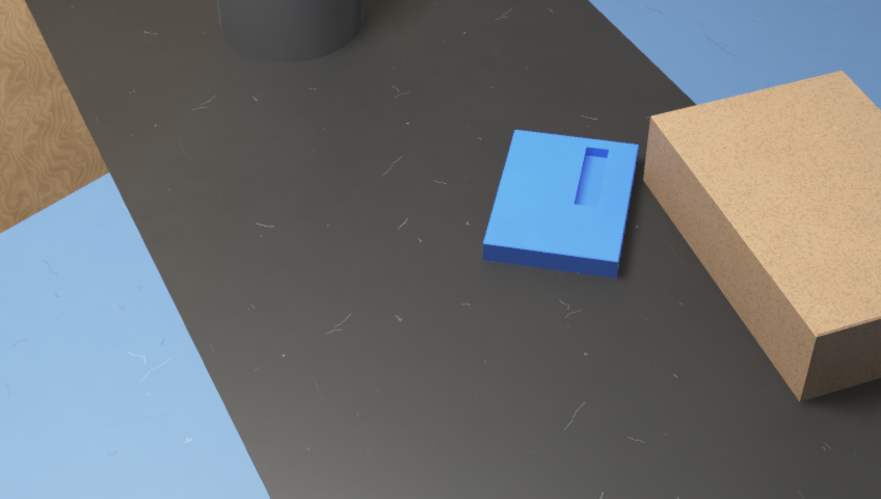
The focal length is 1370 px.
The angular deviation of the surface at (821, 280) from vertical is 90 degrees.
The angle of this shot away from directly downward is 46 degrees.
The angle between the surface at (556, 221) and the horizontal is 0 degrees.
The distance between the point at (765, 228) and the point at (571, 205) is 10 centimetres.
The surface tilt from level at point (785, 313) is 90 degrees.
